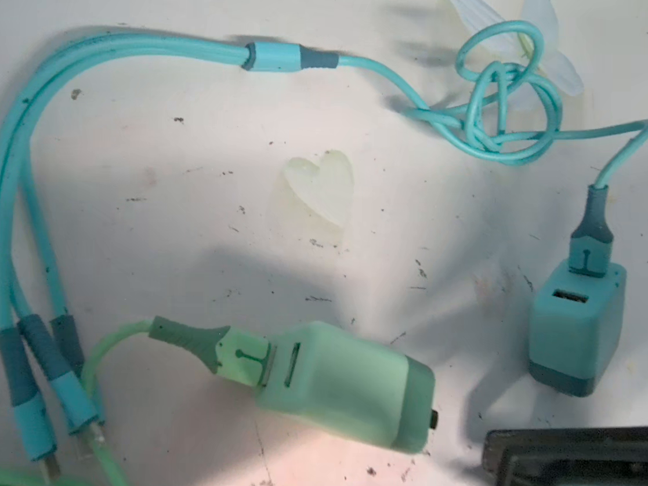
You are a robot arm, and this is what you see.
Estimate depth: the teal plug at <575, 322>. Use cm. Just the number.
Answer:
17.0
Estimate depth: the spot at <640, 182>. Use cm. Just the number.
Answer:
29.7
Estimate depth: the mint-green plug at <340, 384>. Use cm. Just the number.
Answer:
10.6
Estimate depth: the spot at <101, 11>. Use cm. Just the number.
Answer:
15.0
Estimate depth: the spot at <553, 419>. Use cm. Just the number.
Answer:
19.4
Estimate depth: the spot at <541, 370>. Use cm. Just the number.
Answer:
18.8
